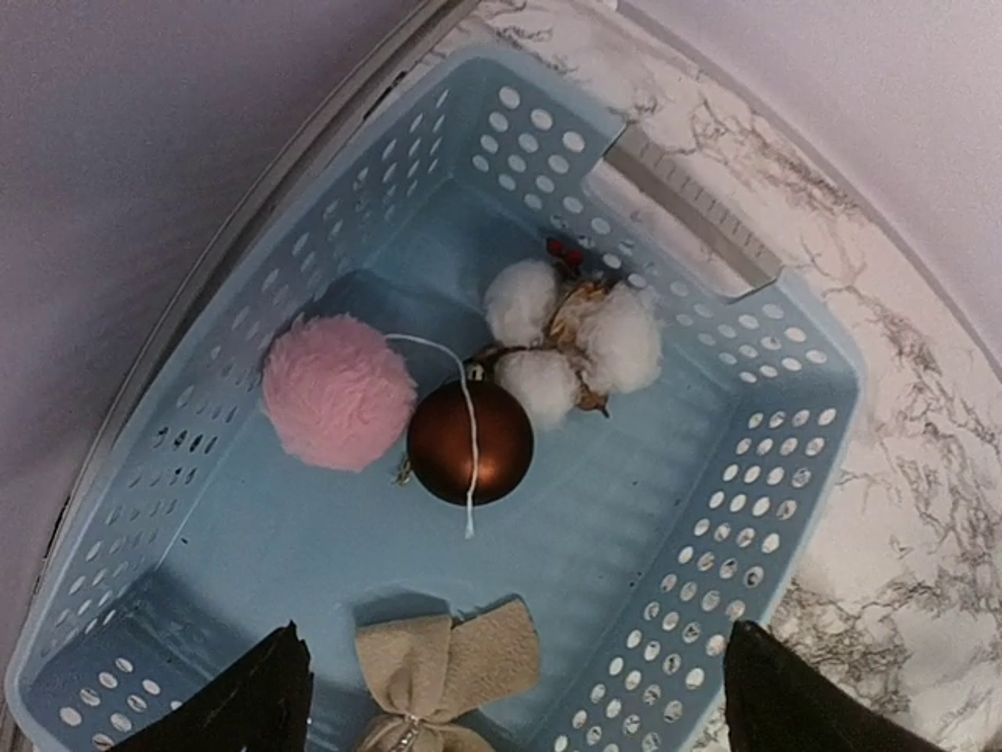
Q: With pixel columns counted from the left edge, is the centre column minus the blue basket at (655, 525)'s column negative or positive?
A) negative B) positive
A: A)
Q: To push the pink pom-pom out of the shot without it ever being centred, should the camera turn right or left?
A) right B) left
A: A)
